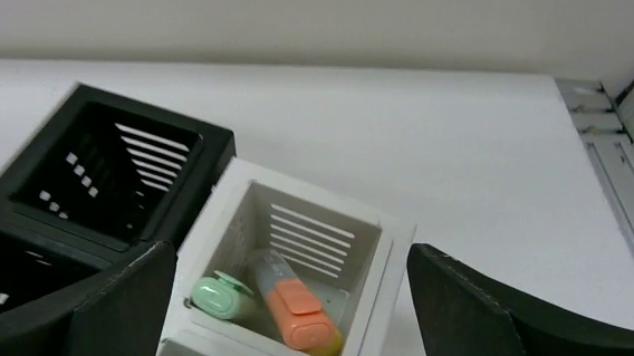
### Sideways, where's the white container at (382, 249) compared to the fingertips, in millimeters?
Something like 46 millimeters to the right.

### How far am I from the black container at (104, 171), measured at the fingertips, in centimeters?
The gap is 19.7 centimeters.

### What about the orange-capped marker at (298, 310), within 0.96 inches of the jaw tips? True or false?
false

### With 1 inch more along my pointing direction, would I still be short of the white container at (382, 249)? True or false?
true

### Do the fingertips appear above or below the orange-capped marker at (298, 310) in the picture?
The fingertips appear above the orange-capped marker at (298, 310) in the picture.

